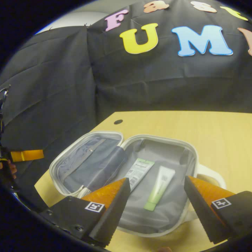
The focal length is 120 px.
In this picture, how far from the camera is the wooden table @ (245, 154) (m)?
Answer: It's roughly 0.180 m from the lens.
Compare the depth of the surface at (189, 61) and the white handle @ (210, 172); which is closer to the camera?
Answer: It's the white handle @ (210, 172).
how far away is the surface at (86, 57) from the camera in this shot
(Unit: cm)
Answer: Approximately 84.2 cm.
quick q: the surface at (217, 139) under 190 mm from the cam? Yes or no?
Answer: No.
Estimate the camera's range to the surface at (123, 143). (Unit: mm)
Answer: The surface at (123, 143) sits about 338 mm away.
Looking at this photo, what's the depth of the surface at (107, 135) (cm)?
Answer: Depth: 45.9 cm.
